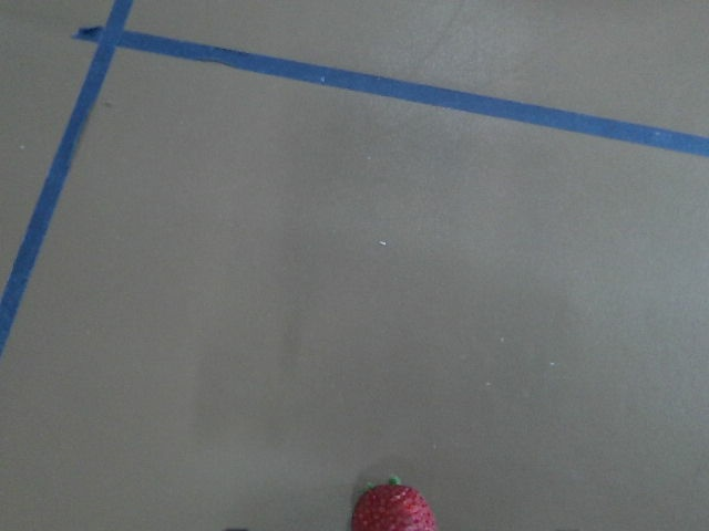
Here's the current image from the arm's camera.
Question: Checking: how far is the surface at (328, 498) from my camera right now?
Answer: 21.2 centimetres

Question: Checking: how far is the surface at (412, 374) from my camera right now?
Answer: 22.3 centimetres

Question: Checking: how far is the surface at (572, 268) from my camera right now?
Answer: 23.2 centimetres

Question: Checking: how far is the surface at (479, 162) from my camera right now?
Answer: 24.3 centimetres

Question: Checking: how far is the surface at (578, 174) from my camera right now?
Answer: 24.1 centimetres

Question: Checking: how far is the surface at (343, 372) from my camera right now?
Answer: 22.3 centimetres

